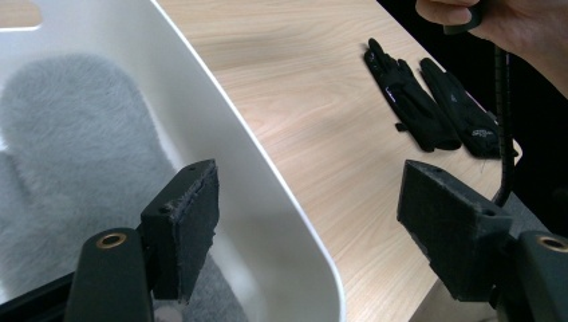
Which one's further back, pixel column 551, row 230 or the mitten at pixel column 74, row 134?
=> pixel column 551, row 230
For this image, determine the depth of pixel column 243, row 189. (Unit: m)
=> about 0.194 meters
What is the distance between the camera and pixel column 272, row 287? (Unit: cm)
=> about 19.8 centimeters
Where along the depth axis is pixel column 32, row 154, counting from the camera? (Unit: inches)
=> about 6.1 inches
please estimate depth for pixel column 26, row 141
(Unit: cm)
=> about 15.8 centimeters
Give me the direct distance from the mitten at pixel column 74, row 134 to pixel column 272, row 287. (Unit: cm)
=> about 15.5 centimeters
